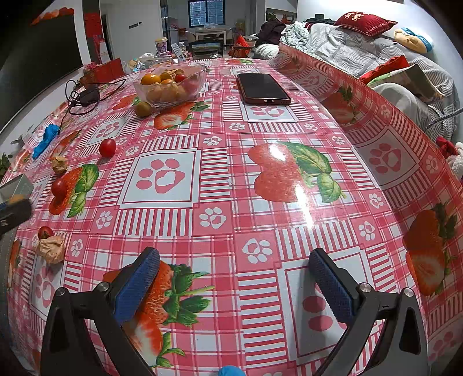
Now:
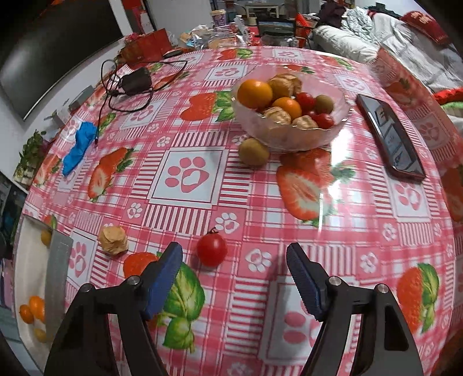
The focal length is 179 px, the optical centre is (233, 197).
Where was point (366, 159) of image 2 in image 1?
[226, 100]
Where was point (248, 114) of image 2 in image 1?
[140, 88]
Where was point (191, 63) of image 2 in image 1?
[129, 81]
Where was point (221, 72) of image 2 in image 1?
hidden
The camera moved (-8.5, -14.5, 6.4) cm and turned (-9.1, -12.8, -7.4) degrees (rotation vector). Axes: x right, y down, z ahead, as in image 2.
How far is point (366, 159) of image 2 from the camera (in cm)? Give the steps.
In image 1: (226, 100)
Lens distortion: too large to triangulate
Estimated depth: about 15.6 cm
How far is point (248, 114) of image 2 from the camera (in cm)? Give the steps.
In image 1: (140, 88)
Lens distortion: too large to triangulate
Estimated depth: about 14.2 cm
